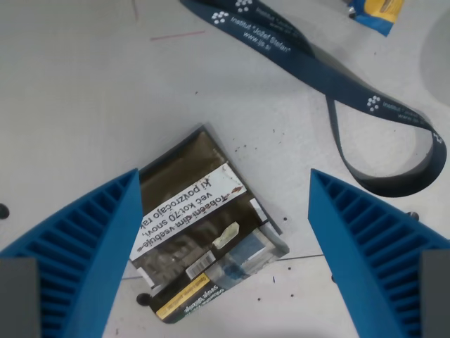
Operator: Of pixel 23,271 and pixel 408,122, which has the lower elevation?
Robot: Pixel 408,122
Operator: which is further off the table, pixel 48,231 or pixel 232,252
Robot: Pixel 48,231
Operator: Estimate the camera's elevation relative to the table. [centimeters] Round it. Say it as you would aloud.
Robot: Thirty-six centimetres
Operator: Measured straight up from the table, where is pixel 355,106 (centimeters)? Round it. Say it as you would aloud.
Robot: Two centimetres
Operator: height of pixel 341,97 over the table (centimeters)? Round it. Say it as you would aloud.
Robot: Two centimetres
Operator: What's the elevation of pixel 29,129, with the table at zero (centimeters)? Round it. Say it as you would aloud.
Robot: Zero centimetres
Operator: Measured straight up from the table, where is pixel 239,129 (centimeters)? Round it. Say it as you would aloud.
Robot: Zero centimetres
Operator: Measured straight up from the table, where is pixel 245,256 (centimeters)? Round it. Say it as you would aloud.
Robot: Three centimetres
